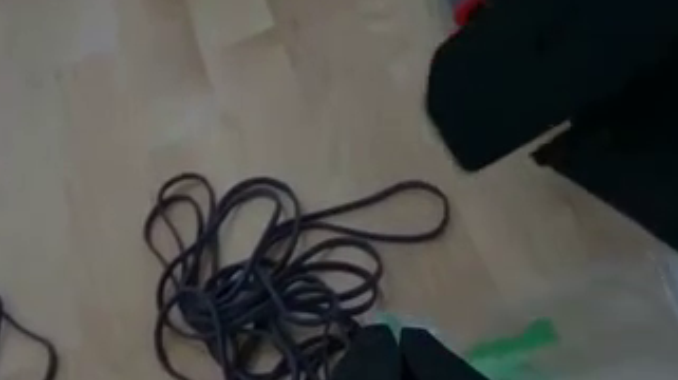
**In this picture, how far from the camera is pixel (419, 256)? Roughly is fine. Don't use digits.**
Twenty-eight centimetres

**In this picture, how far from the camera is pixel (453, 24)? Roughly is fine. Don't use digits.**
Thirty-five centimetres

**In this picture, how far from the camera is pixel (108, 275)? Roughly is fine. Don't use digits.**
Thirty-one centimetres

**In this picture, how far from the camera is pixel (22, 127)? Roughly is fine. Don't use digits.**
Thirty-eight centimetres

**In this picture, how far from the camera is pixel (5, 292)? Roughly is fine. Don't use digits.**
Thirty-two centimetres

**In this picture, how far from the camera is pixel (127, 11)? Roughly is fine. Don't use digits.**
Forty-two centimetres

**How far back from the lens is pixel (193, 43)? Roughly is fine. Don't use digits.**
Thirty-nine centimetres

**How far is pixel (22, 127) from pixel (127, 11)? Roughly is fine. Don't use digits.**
Nine centimetres

